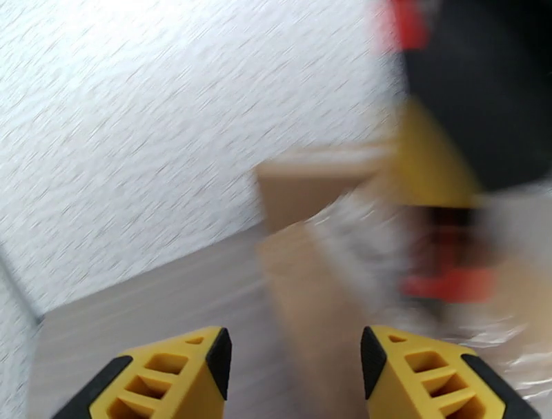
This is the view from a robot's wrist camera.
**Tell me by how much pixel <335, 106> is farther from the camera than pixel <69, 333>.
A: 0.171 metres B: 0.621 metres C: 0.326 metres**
C

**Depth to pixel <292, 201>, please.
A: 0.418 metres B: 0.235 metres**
A

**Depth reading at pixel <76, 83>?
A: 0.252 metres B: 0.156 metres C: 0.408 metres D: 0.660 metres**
C

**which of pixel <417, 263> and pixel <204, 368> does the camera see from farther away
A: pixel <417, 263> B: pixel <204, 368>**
A

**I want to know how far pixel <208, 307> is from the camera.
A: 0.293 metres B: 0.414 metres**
B

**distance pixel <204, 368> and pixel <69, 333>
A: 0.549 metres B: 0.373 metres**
A

